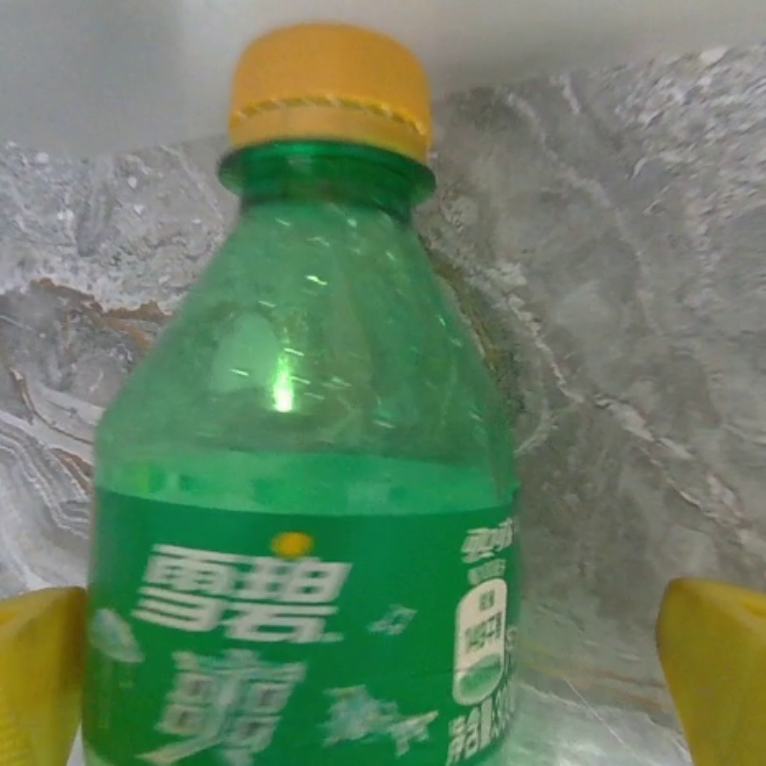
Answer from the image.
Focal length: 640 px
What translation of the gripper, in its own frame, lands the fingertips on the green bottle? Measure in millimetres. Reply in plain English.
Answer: Should be 8 mm to the left, 21 mm up and 16 mm back.
